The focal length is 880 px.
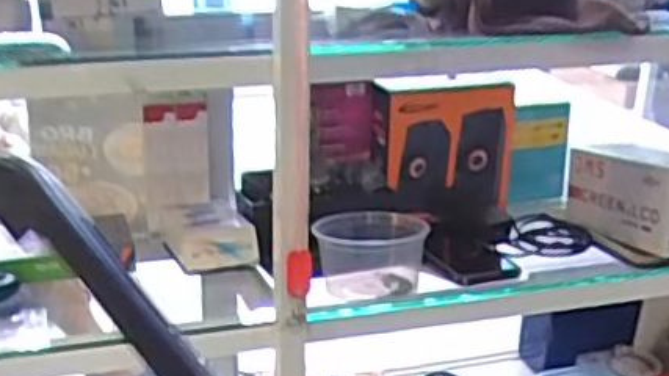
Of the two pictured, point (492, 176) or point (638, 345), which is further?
point (638, 345)

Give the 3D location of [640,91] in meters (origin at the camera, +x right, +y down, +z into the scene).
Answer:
(0.829, -0.262, 2.428)

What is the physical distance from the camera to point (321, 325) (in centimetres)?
82.3

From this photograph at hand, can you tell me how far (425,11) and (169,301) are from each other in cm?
60.6

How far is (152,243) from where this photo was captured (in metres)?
1.049

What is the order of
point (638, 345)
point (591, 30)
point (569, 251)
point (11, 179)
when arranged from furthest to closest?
point (11, 179)
point (638, 345)
point (569, 251)
point (591, 30)

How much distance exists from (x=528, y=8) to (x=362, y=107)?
23.1cm

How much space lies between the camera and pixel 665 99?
2529 millimetres

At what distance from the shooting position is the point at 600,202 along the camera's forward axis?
102.1 cm

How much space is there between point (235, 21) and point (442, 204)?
0.384 metres

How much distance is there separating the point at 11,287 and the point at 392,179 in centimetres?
44.1

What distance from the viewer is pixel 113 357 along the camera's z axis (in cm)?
77.2

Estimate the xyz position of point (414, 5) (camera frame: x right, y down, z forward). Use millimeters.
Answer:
(78, -179, 868)

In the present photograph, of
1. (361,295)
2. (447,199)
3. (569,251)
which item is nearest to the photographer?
(361,295)

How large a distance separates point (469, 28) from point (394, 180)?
245 millimetres

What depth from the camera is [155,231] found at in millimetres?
1034

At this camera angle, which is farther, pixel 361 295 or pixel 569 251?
pixel 569 251

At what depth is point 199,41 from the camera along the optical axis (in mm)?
846

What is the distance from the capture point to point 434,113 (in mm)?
1035

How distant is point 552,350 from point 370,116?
48.7cm

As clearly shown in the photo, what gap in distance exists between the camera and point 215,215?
96.6cm

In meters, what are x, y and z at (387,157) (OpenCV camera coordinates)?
(0.061, -0.035, 1.020)
